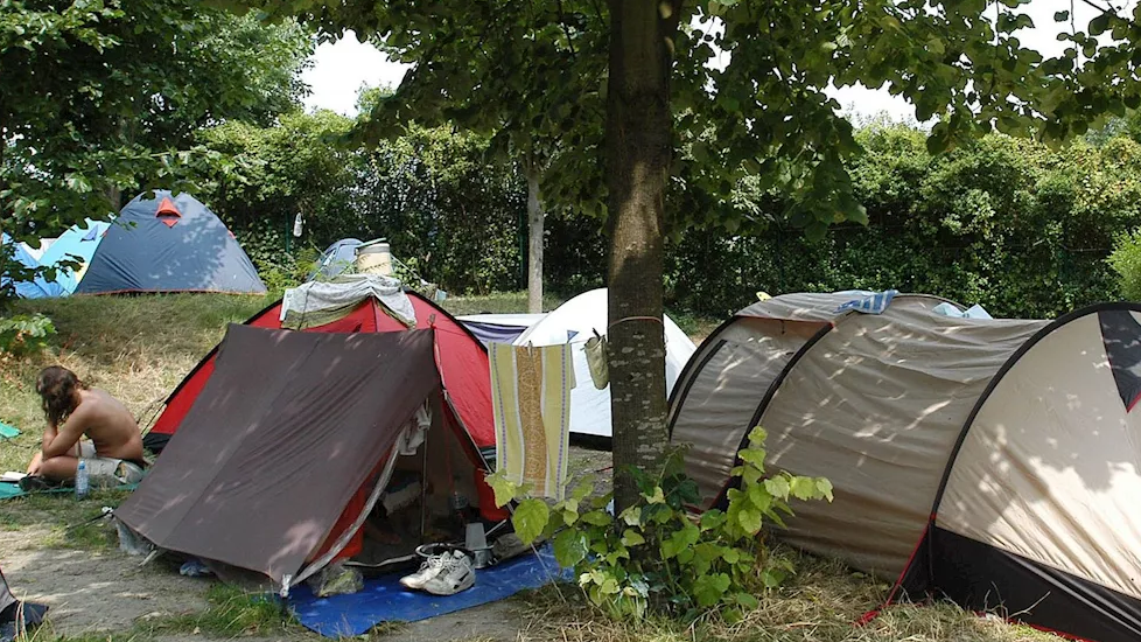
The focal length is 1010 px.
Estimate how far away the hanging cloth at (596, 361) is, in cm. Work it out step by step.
Opposite edges: (596, 332), (603, 389)
Actual size ≈ 25.8 cm
Apparent size = √((603 - 596)² + (389 - 332)²) = 57 px
Depth = focal length · actual size / apparent size = 1010 · 25.8 / 57 = 457.2 cm
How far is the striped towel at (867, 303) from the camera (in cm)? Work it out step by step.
Opposite edges: (836, 310), (898, 291)
Actual size ≈ 36.3 cm
Apparent size = √((898 - 836)² + (310 - 291)²) = 65 px
Depth = focal length · actual size / apparent size = 1010 · 36.3 / 65 = 564.0 cm
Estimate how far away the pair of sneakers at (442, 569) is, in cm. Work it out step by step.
Opposite edges: (400, 583), (471, 561)
Actual size ≈ 35.1 cm
Apparent size = √((471 - 400)² + (583 - 561)²) = 74 px
Depth = focal length · actual size / apparent size = 1010 · 35.1 / 74 = 479.1 cm
